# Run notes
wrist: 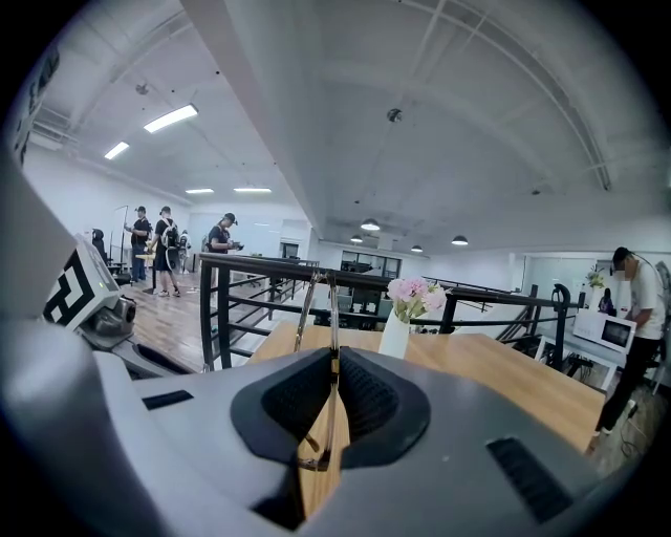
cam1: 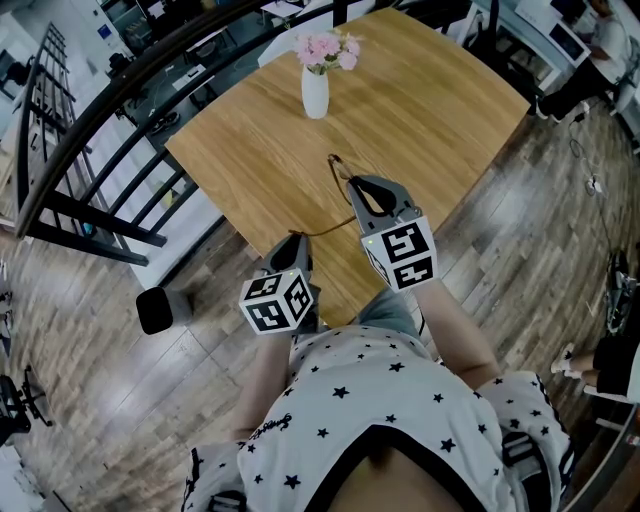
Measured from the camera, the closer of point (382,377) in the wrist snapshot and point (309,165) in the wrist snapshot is point (382,377) in the wrist snapshot.
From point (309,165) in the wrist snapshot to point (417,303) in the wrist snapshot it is 263 cm.
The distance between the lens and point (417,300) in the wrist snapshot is 34 cm.
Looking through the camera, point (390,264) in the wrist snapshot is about 660 cm away.
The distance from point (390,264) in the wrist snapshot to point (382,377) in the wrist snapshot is 693 cm.
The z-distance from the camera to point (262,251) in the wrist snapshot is 466 cm.
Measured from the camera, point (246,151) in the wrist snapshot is 295 cm away.
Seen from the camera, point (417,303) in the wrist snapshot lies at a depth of 33 cm.
